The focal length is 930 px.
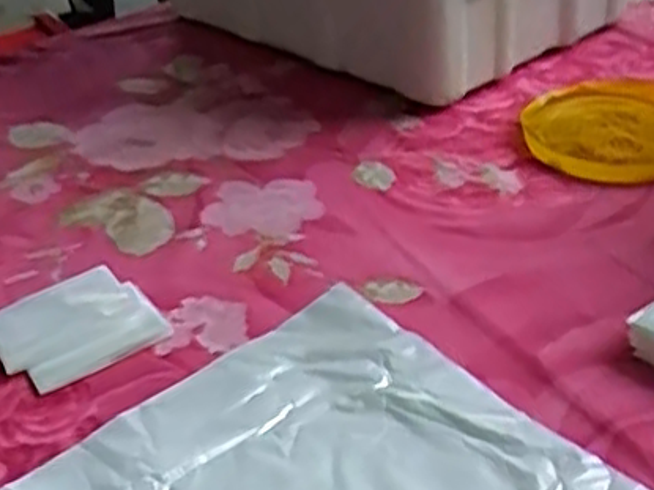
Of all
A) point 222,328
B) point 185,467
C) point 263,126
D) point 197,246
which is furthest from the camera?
point 263,126

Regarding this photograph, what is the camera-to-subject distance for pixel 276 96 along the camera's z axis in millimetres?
764

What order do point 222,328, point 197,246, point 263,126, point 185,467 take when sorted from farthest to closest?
point 263,126 → point 197,246 → point 222,328 → point 185,467

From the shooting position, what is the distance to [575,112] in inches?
27.65

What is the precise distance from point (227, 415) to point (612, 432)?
193 mm

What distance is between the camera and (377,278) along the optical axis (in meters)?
0.57

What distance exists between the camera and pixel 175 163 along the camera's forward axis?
71.1cm

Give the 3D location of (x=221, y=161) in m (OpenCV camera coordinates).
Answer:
(-0.079, -0.062, 0.691)

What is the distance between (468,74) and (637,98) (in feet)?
0.44

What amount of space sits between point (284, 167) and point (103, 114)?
19.8 cm

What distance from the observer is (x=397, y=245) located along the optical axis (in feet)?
1.98

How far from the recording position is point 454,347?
51.7cm

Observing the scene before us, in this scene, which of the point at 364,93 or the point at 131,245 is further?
the point at 364,93

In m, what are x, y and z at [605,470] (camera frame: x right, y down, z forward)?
(0.130, 0.105, 0.437)

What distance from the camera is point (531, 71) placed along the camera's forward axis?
0.77 metres

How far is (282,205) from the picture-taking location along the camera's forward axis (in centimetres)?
64.7

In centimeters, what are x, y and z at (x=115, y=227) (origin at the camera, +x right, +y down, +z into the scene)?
(-15.1, -1.2, 66.1)

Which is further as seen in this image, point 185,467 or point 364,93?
point 364,93

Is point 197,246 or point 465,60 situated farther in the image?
point 465,60

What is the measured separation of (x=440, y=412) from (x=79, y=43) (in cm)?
60.5

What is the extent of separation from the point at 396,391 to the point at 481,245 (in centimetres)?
14.9

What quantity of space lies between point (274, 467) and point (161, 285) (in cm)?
18.0

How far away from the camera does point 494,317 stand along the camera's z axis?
53.1 cm
